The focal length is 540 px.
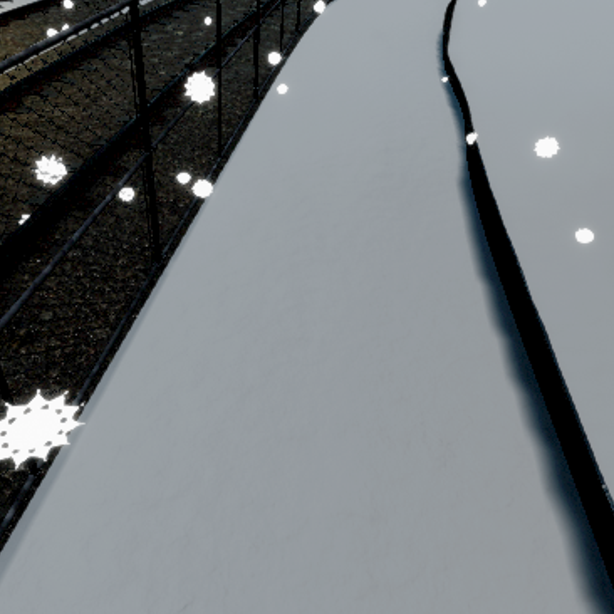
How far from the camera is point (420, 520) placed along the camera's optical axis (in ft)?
11.1

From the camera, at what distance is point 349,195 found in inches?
236

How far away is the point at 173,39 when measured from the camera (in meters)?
9.66

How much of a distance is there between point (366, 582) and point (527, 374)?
85.0 inches

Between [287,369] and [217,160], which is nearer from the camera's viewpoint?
[287,369]

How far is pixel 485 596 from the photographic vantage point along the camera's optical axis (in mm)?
3139

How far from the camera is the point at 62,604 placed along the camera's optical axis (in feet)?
8.09

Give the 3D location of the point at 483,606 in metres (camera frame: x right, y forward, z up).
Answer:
(0.89, 3.10, -1.54)

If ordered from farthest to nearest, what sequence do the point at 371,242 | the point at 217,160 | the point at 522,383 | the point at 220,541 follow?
the point at 217,160 > the point at 371,242 > the point at 522,383 > the point at 220,541

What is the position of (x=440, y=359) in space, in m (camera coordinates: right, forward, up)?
(1.01, 4.46, -0.40)

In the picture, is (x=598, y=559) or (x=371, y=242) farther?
(x=371, y=242)

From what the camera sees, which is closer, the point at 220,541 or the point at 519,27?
the point at 220,541

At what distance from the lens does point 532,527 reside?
137 inches

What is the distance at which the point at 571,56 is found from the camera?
31.9 ft

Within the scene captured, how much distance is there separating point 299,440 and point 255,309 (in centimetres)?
115

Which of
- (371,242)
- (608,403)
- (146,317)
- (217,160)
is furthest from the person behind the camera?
(217,160)

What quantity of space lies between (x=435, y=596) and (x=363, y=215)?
3.64 metres

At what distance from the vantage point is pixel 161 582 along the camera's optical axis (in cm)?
261

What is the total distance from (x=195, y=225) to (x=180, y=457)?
8.38ft

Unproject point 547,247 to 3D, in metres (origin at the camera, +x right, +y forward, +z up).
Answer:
(2.02, 4.94, 0.53)

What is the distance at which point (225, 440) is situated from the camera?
3250mm

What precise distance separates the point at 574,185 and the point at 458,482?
12.2 ft

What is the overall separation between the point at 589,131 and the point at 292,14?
24.7 ft
